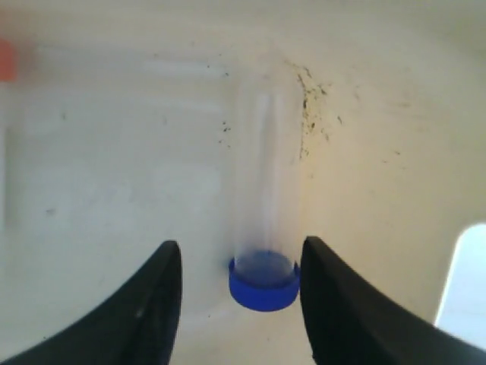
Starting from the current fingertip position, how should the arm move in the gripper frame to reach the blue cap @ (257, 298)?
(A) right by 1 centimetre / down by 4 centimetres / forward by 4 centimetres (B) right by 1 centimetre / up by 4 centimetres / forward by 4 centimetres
A
